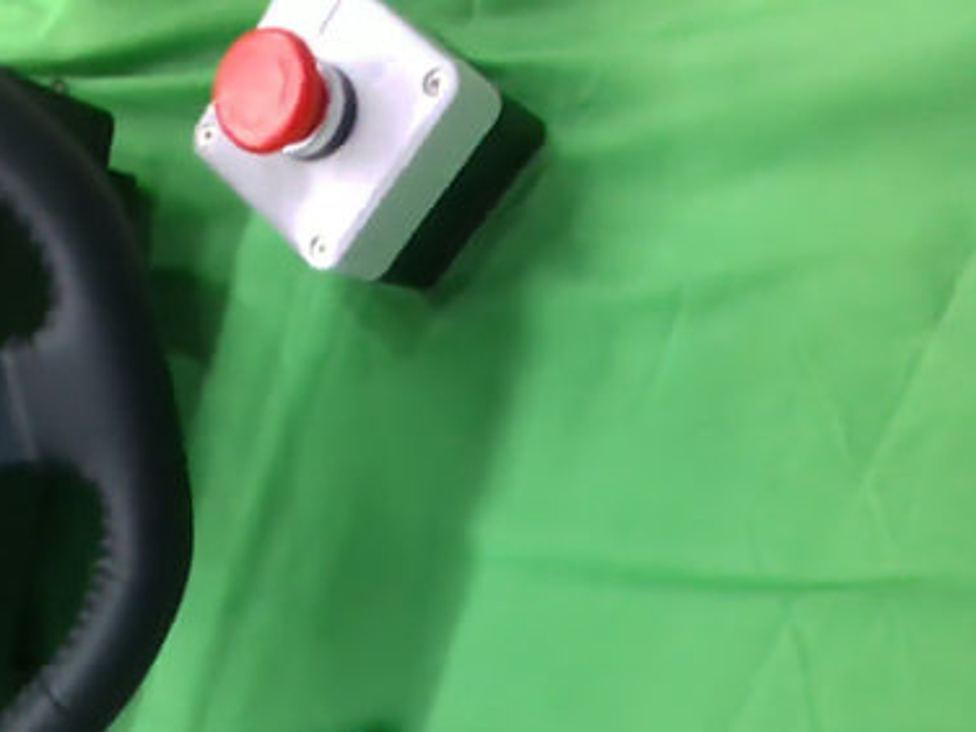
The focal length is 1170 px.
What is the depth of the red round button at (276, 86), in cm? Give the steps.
True span ≈ 3.2 cm
Edges: (216, 112), (317, 69)
Span in the image = √((317 - 216)² + (112 - 69)²) = 110 px
Distance = focal length × true span / span in the image = 1170 × 3.2 / 110 = 34.0 cm
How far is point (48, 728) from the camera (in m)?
0.371
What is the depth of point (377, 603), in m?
0.422
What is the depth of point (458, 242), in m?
0.396
